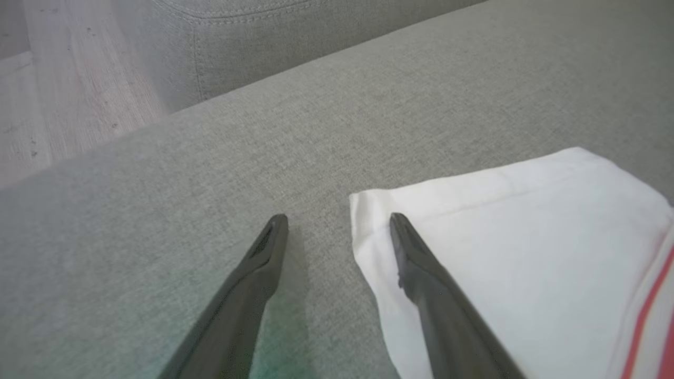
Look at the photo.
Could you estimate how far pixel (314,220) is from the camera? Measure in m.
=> 0.116 metres
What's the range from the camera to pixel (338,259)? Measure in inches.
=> 4.3 inches
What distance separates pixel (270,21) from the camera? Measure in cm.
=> 24.7 centimetres
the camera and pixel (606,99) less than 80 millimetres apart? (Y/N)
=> N
